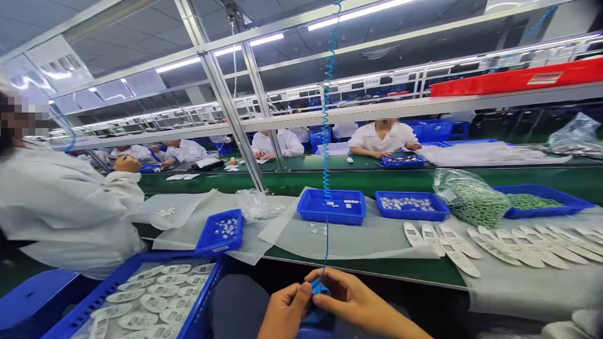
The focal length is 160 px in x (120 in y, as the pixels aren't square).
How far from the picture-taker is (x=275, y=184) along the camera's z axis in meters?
1.750

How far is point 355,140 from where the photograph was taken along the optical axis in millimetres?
1393

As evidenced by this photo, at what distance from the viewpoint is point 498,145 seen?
1.106 m

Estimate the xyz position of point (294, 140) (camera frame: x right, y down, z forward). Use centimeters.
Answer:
(-7.0, -38.7, 160.7)

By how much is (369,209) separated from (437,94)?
68.1 cm

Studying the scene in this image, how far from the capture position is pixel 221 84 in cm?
56.3

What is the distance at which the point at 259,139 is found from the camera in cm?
168.7

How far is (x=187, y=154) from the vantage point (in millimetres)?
1823

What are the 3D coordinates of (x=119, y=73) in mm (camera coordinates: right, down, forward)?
(-662, -463, 538)

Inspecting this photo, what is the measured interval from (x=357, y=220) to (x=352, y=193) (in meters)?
0.151

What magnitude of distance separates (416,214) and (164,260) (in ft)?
3.519

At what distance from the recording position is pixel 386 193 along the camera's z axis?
2.367 feet

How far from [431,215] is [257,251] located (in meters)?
0.620

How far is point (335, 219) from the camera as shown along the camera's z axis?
62.4cm

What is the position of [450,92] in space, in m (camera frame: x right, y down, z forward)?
(0.525, -0.363, 0.583)

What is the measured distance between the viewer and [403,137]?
1311 millimetres
